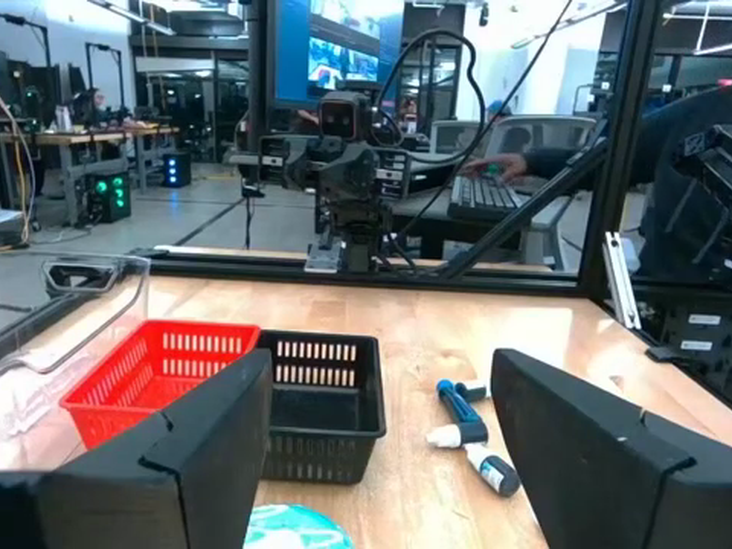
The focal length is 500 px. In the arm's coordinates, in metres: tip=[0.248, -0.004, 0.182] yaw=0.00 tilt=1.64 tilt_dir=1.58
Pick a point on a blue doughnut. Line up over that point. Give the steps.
Blue doughnut: pixel (285, 525)
Where the gripper would land: below the image
Error right in the image: about -0.033 m
Error up in the image: about 0.128 m
Image right, in the arm's axes = (cos(yaw), sin(yaw)) = (cos(0.00), sin(0.00)) = (1.000, 0.000)
Image up, in the arm's axes = (-sin(yaw), cos(yaw)) = (0.000, 1.000)
Move = error right * image right + error up * image up = -0.033 * (1.000, 0.000) + 0.128 * (0.000, 1.000) = (-0.033, 0.128) m
Goal = tip + move = (0.248, -0.004) + (-0.033, 0.128) = (0.215, 0.124) m
Distance to move = sqrt((-0.033)^2 + 0.128^2) = 0.132 m
Lined up already (within 0.02 m)? 0.132 >= 0.02, so no
